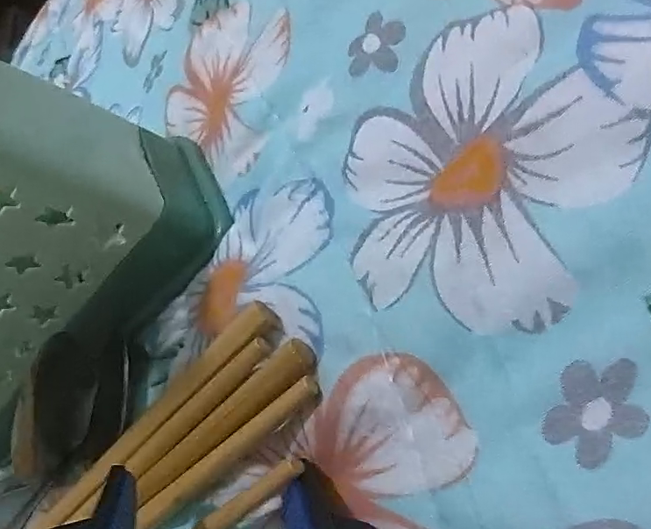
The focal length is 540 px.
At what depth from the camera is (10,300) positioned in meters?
0.137

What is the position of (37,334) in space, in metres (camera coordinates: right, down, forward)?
(-0.090, 0.020, 0.152)

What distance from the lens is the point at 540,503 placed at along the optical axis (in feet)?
0.255

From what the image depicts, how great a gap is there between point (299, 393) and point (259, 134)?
75mm

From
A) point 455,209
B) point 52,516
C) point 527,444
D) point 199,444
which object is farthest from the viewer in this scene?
point 52,516

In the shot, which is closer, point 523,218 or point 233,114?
point 523,218

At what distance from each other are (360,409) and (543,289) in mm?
44

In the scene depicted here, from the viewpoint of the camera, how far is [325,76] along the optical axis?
0.446ft

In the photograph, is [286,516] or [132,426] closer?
[286,516]

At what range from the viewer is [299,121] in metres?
0.140

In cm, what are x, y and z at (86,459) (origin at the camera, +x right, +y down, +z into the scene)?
(-7.7, 6.3, 15.6)

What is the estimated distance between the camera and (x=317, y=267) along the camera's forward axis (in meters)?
0.124

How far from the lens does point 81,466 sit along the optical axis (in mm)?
156

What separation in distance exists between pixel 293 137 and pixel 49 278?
0.079 meters

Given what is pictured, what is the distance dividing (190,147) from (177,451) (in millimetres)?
99

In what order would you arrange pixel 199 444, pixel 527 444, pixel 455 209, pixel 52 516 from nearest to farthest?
pixel 527 444
pixel 455 209
pixel 199 444
pixel 52 516

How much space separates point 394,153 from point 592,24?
5.3 centimetres

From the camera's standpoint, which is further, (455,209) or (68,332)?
(68,332)

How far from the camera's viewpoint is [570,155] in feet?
0.298

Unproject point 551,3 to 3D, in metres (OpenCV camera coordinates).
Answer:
(0.049, -0.055, 0.096)

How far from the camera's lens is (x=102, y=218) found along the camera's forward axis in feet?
0.435

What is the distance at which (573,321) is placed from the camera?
8.5 cm

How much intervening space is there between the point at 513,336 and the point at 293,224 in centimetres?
6.2
